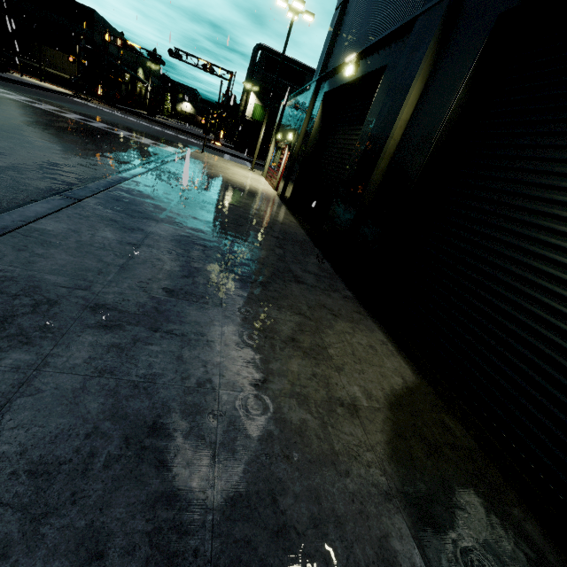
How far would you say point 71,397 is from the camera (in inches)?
72.7

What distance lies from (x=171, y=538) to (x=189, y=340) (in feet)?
4.97

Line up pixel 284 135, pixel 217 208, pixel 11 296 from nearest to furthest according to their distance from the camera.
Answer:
pixel 11 296
pixel 217 208
pixel 284 135

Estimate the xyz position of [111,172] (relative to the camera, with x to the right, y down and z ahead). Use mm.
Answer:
(-5086, -3282, 8367)

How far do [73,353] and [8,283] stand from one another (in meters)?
1.14

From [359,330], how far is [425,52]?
4893mm

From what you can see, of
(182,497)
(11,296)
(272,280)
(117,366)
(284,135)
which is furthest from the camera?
(284,135)

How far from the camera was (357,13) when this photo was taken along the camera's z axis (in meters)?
9.28

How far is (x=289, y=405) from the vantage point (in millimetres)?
2391

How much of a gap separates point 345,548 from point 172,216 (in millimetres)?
5688

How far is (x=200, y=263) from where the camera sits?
4258 millimetres

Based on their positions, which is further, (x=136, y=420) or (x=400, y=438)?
(x=400, y=438)

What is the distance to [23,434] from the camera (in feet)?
5.17

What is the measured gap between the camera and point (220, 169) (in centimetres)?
1557

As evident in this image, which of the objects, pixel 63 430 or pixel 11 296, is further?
pixel 11 296

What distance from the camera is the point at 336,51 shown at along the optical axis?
10.6 metres

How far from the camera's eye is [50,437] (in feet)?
5.28

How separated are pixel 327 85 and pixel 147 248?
1029cm

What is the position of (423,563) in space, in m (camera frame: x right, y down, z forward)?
(0.83, 1.64, 1.67)

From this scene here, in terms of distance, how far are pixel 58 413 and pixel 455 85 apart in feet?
19.9

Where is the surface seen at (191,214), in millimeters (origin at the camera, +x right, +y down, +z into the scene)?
(-2044, -1531, 6320)

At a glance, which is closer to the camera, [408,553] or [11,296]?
[408,553]

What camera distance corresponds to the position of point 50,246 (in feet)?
10.9
